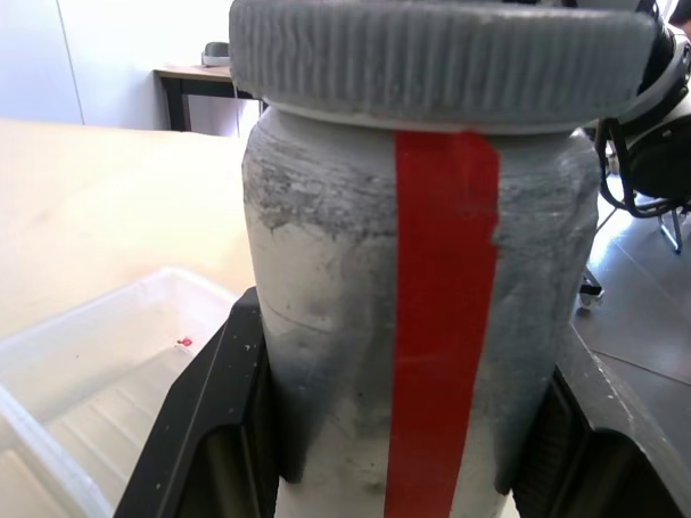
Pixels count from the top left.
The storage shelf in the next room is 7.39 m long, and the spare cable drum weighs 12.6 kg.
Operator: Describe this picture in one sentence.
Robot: A black gripper holds a scuffed, whitish-grey container with a ribbed lid and a red stripe, next to a clear plastic bin on a light wooden surface.
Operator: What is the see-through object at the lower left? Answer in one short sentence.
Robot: It is a clear plastic bin.
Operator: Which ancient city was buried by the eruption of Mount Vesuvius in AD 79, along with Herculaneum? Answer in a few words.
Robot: The Roman city of Pompeii
Operator: How far is the spot at pixel (345, 498) from me, looking through this camera? Roughly is fine.
Robot: about 67 mm
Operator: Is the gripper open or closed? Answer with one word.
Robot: Open
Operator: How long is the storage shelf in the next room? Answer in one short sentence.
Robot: The storage shelf is 7.39 m long.
Operator: How far from the camera would you say the box at (91, 387) is? Roughly is fine.
Robot: about 228 mm
